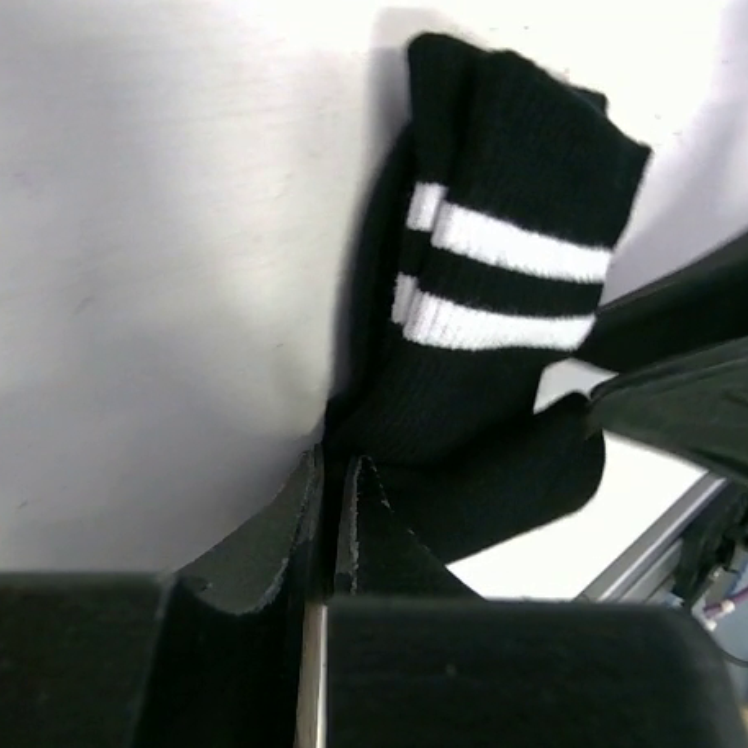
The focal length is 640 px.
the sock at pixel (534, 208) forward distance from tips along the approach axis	0.04 m
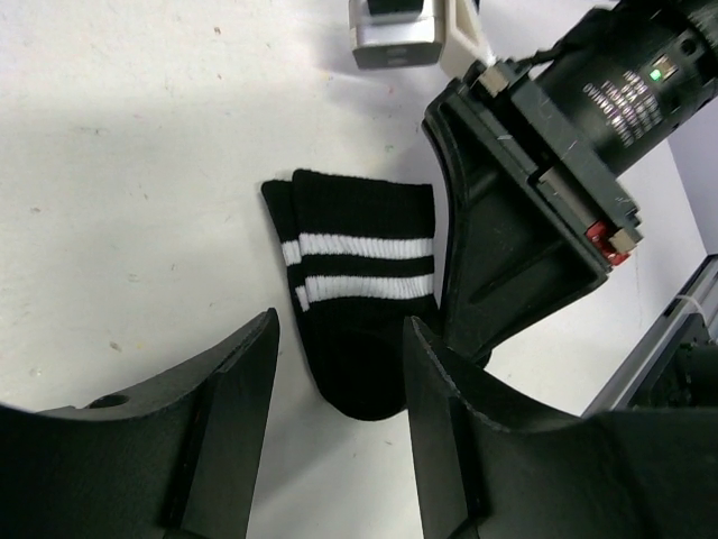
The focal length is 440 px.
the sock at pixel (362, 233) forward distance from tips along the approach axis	0.06 m
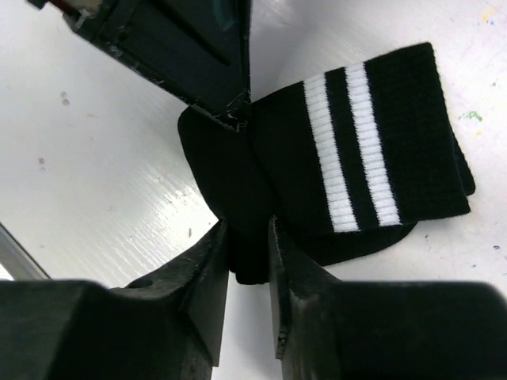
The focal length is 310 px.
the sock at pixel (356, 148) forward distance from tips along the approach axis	0.02 m
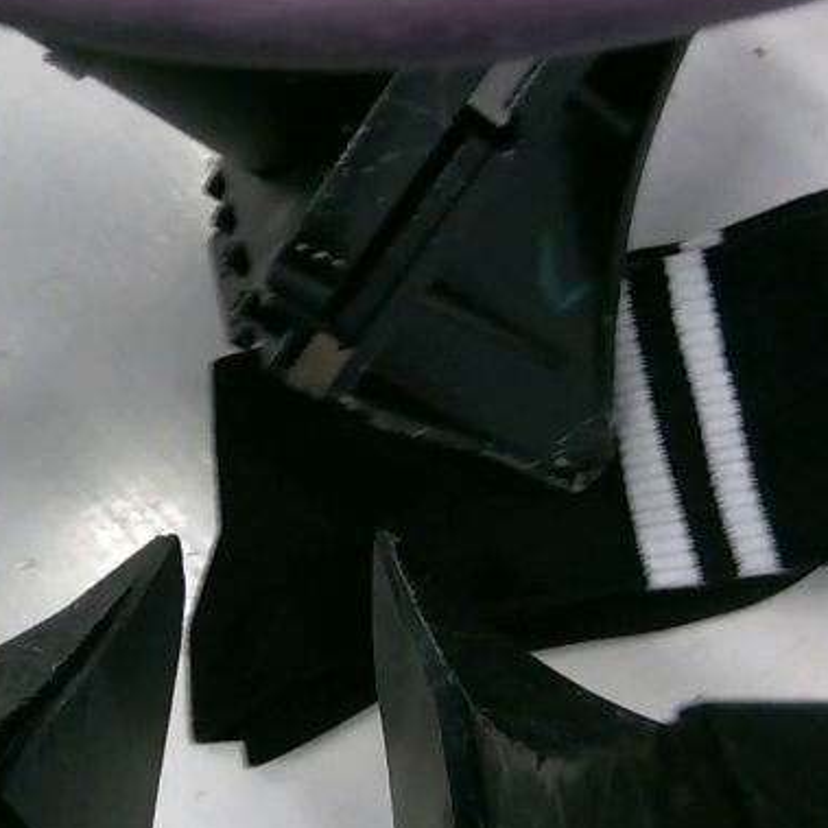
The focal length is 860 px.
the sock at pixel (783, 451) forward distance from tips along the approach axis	0.04 m
